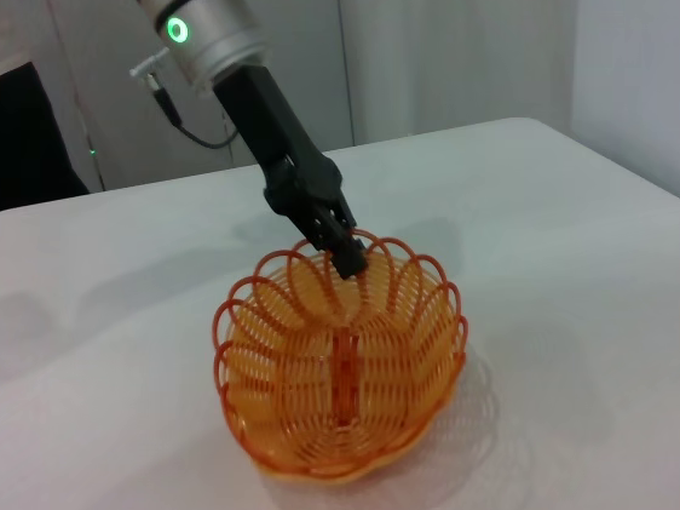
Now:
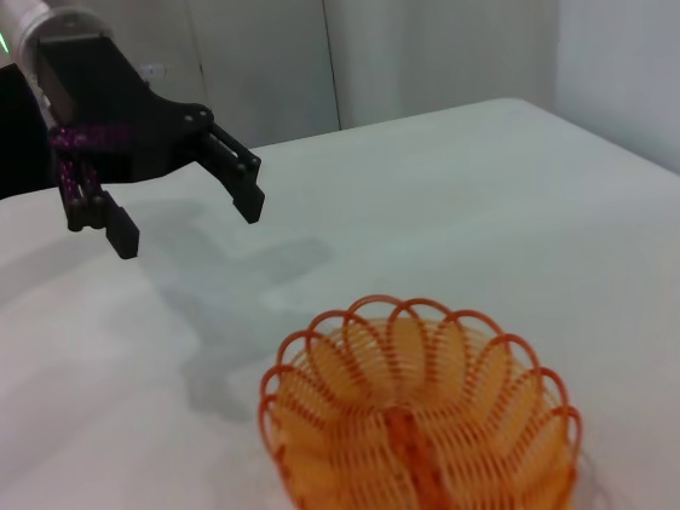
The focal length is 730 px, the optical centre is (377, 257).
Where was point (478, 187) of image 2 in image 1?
[489, 216]
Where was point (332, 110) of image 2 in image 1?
[346, 128]
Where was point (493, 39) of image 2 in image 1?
[507, 59]
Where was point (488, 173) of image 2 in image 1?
[499, 202]
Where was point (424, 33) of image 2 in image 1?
[438, 51]
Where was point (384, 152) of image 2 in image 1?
[392, 177]
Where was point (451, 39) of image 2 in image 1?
[466, 58]
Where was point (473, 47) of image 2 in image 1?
[488, 67]
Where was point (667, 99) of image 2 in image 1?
out of view
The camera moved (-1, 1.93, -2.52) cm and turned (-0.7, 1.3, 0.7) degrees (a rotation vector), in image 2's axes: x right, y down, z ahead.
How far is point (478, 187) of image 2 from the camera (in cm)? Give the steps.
In image 1: (489, 216)
Lens distortion: small
Without the rotation = (489, 216) rotated by (0.7, -1.3, -0.7) degrees = (472, 206)
Shift in y = 206 - 187 = 19 px
Pixels from centre = 206 - 257 = -51 px
Depth = (focal length × move down - pixels from centre × move ahead) / shift = (730 × 1.93 - (-51) × (-2.52)) / 19 = (1408.9 - 128.52) / 19 = 1280.38 / 19 = 67.4 cm
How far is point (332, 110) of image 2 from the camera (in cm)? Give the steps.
In image 1: (346, 128)
Lens distortion: small
Without the rotation = (346, 128) rotated by (0.7, -1.3, -0.7) degrees = (328, 119)
Shift in y = 119 - 110 = 9 px, too small to triangulate
Estimated depth ≈ 189.1 cm
